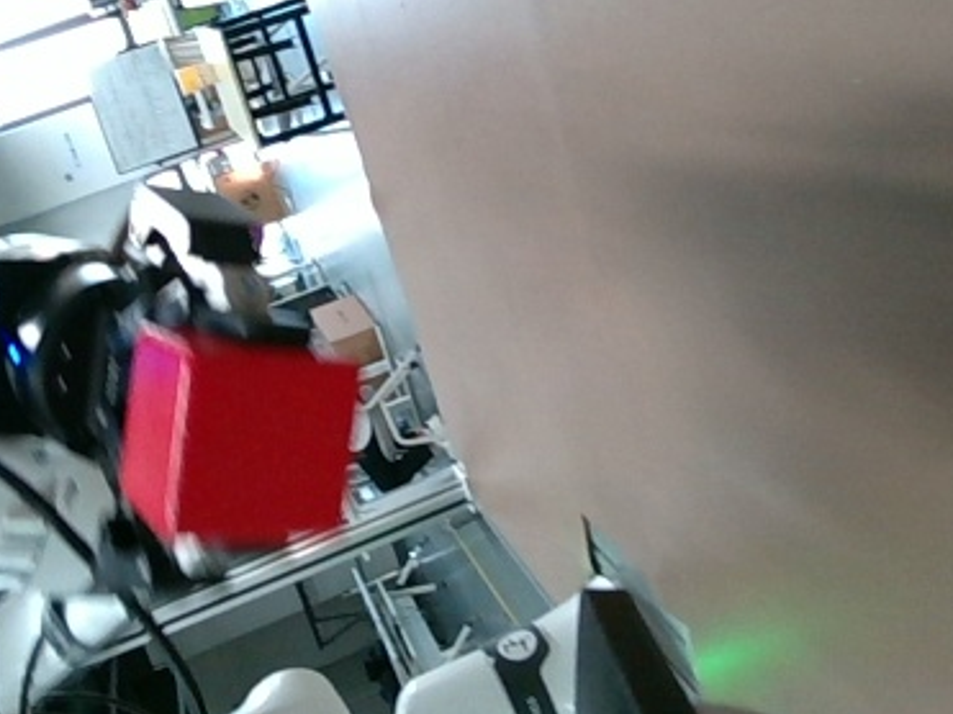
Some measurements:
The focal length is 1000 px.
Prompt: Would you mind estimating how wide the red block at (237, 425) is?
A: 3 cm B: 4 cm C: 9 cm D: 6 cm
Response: D

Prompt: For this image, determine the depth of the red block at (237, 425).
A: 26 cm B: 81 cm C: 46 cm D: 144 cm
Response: A

